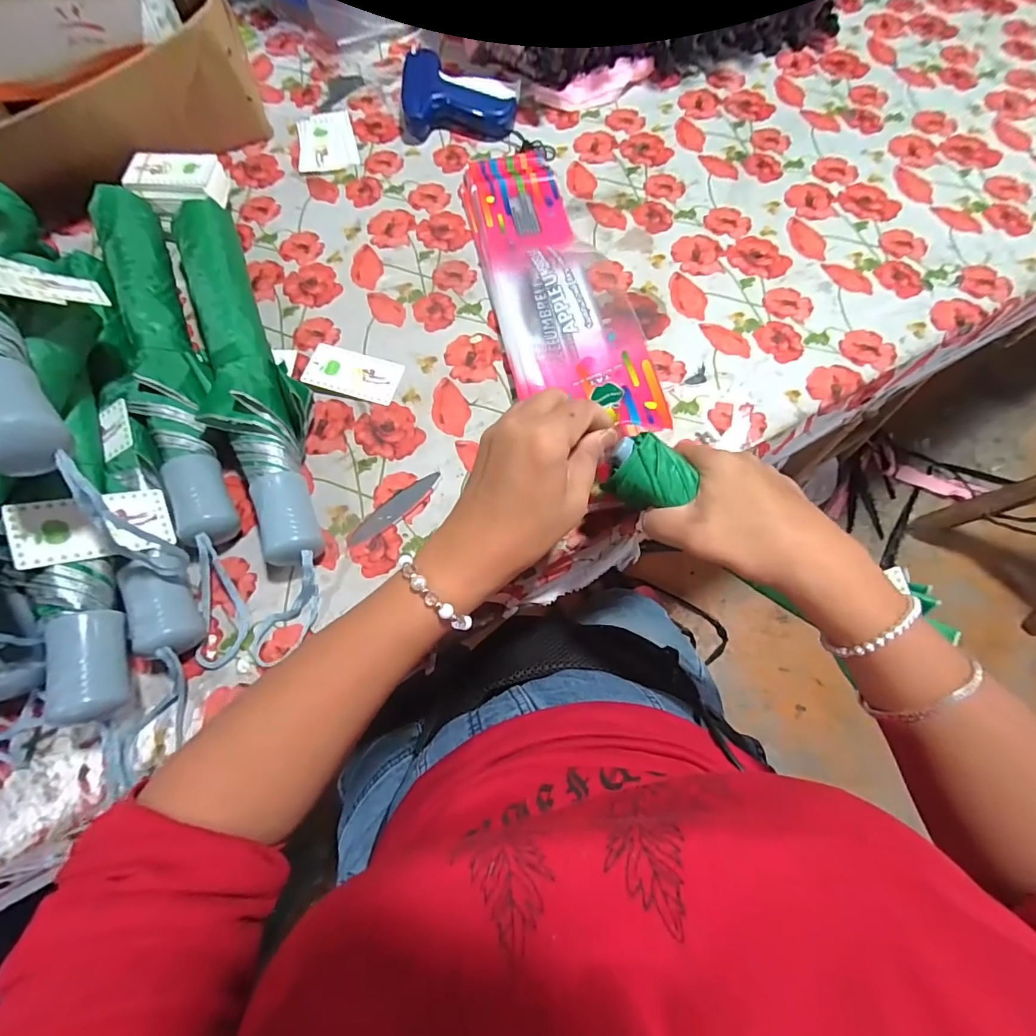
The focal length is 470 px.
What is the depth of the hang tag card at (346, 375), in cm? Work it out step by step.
Opposite edges: (307, 362), (398, 387)
Actual size ≈ 7.8 cm
Size in the image = √((398 - 307)² + (387 - 362)²) = 94 px
Depth = focal length × actual size / size in the image = 470 × 7.8 / 94 = 39.0 cm
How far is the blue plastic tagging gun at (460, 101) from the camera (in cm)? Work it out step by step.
Opposite edges: (400, 98), (517, 98)
Actual size ≈ 12.2 cm
Size in the image = 517 - 400 = 117 px
Depth = focal length × actual size / size in the image = 470 × 12.2 / 117 = 49.0 cm
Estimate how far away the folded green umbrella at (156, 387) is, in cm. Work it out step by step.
Opposite edges: (118, 185), (193, 545)
Actual size ≈ 29.0 cm
Size in the image = √((193 - 118)² + (545 - 185)²) = 368 px
Depth = focal length × actual size / size in the image = 470 × 29.0 / 368 = 37.0 cm
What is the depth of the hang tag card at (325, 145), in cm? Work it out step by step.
Opposite edges: (298, 142), (357, 142)
Actual size ≈ 6.2 cm
Size in the image = 357 - 298 = 59 px
Depth = focal length × actual size / size in the image = 470 × 6.2 / 59 = 49.4 cm
